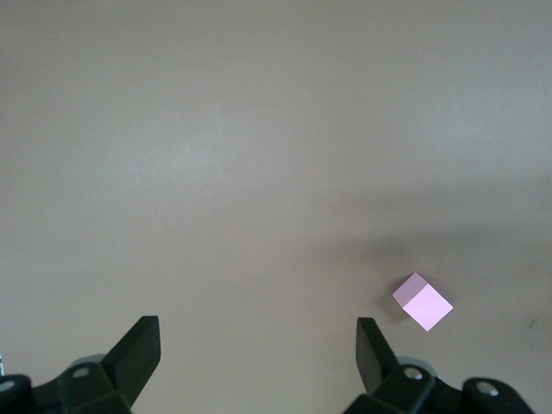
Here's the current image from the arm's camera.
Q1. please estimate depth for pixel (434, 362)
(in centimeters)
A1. 62.8 centimeters

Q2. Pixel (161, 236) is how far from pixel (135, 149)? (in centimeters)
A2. 16.8 centimeters

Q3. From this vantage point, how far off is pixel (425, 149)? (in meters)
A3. 0.587 meters

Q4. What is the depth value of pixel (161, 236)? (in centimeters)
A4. 62.8 centimeters

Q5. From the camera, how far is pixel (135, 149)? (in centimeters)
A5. 61.2 centimeters

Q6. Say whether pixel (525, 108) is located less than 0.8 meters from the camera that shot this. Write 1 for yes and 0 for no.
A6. 1

